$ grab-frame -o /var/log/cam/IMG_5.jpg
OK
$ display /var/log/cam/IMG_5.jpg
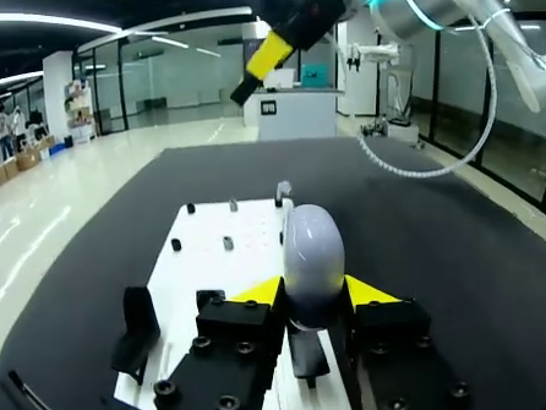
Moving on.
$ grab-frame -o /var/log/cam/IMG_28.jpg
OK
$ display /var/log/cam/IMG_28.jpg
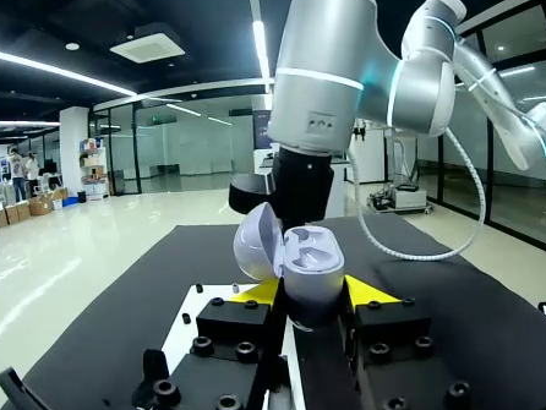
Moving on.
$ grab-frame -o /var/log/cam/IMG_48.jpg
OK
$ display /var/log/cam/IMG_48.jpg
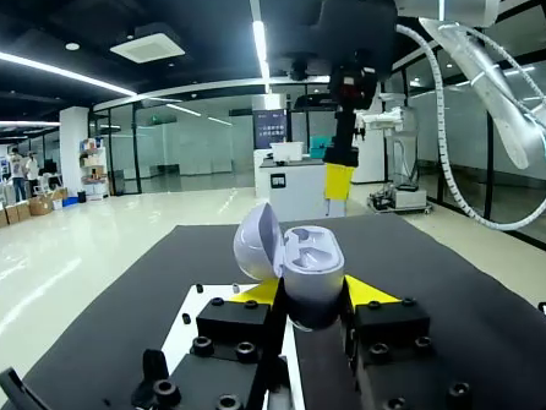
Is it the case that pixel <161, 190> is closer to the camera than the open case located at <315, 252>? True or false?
False.
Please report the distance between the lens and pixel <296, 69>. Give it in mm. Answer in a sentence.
Pixel <296, 69> sits 201 millimetres from the camera.
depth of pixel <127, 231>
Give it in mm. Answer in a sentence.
The range from the camera to pixel <127, 231> is 2847 millimetres.
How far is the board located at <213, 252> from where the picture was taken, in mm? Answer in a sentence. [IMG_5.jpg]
From where the picture was taken, the board located at <213, 252> is about 271 millimetres away.
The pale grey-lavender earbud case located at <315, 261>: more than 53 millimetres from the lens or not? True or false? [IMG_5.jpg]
True.
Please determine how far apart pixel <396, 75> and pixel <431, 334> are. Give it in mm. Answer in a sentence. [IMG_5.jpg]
Taking depth into account, pixel <396, 75> and pixel <431, 334> are 2993 millimetres apart.
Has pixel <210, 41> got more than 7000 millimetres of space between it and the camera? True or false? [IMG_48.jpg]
False.
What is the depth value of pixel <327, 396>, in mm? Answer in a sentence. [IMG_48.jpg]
Pixel <327, 396> lies at roughly 187 millimetres from the camera.
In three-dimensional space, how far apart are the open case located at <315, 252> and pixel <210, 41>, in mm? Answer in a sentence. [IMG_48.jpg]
Measured point to point, the open case located at <315, 252> and pixel <210, 41> are 4188 millimetres apart.
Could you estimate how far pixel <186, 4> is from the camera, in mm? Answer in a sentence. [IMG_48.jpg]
The range from the camera to pixel <186, 4> is 2227 millimetres.
